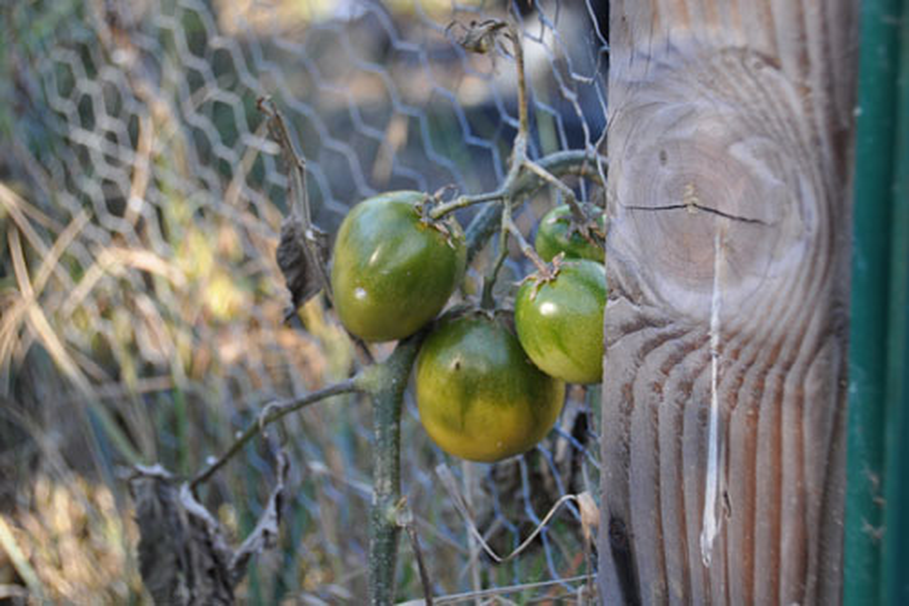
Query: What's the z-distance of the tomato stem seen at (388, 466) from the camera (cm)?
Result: Roughly 50.3 centimetres.
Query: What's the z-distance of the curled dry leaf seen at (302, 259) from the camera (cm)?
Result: Roughly 53.2 centimetres.
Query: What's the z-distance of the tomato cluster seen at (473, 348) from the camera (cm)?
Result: Roughly 47.1 centimetres.
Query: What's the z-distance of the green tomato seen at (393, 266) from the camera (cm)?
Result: Roughly 46.8 centimetres.
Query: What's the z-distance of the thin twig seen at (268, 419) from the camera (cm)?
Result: Roughly 52.7 centimetres.
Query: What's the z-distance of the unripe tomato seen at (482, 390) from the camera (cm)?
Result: Roughly 46.9 centimetres.
